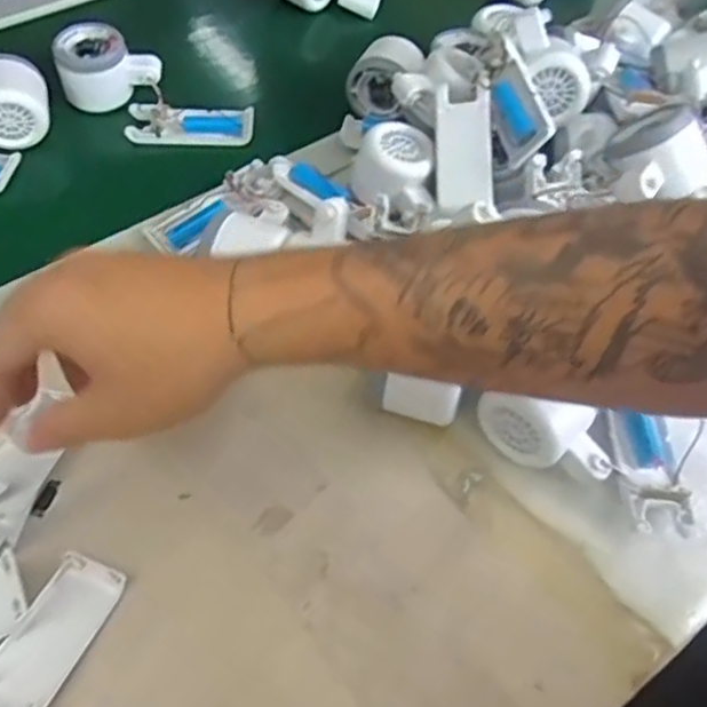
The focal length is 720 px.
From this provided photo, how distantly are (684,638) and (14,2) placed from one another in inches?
31.58

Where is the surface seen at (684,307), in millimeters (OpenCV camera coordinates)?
(122, -17, 268)

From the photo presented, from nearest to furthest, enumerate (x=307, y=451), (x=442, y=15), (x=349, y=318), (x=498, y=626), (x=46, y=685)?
(x=349, y=318) → (x=46, y=685) → (x=498, y=626) → (x=307, y=451) → (x=442, y=15)

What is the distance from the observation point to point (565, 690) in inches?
15.48

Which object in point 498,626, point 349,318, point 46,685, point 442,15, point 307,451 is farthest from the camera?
point 442,15

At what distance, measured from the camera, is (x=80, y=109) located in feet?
2.04

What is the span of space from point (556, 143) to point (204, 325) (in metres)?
0.36

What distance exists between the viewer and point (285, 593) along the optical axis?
40.5 centimetres

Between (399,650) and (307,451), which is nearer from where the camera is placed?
(399,650)

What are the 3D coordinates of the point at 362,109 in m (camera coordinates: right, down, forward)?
(0.007, -0.211, 0.616)

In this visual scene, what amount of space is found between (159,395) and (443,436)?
8.33 inches

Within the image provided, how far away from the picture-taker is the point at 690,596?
1.404 feet

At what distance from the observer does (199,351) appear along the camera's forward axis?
0.983 ft

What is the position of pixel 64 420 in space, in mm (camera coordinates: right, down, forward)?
(-132, 31, 328)

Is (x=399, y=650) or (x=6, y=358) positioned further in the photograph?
(x=399, y=650)

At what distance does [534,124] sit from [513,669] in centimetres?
34.2

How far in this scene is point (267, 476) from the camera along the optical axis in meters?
0.44

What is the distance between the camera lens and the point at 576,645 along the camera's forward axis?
1.317 feet

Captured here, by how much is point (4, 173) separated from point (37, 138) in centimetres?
3.9

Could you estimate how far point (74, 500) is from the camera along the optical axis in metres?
0.43

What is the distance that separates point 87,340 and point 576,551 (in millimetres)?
300

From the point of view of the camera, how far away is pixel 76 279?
0.985 feet

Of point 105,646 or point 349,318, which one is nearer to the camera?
point 349,318
